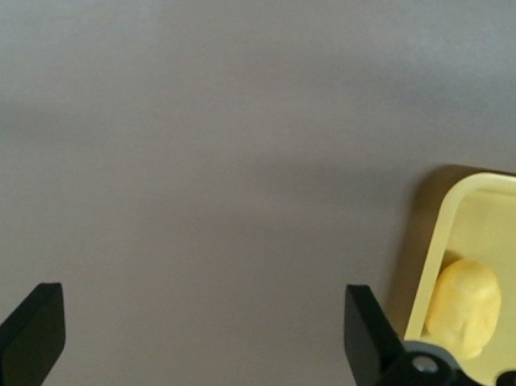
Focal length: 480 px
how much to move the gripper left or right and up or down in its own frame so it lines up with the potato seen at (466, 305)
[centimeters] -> 20.7 cm to the right / 10.4 cm down
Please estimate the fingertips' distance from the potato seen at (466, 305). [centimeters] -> 32.9 cm
